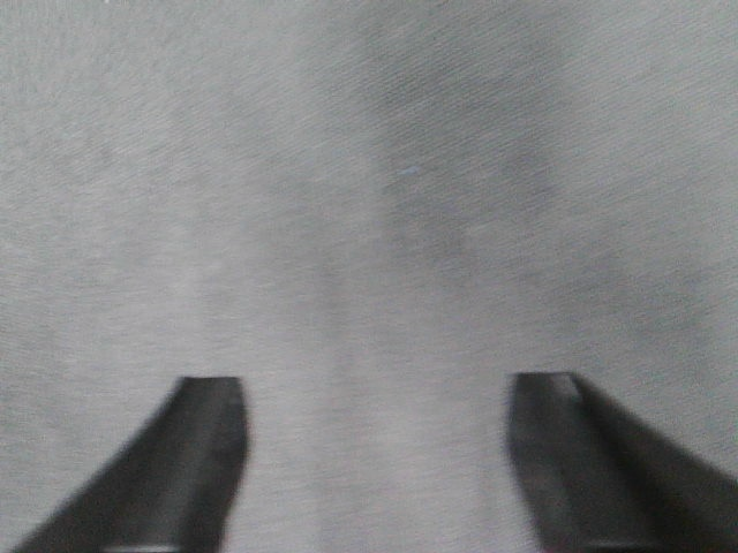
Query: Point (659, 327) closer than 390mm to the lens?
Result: Yes.
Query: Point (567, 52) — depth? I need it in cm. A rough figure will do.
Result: Close to 18cm.
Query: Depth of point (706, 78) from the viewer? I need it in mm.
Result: Roughly 179mm.
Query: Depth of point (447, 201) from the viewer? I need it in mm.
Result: The depth is 191mm.
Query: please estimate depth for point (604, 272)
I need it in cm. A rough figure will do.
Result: Somewhere near 19cm.
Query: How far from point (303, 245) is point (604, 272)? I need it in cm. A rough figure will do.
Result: It comes to 10cm.
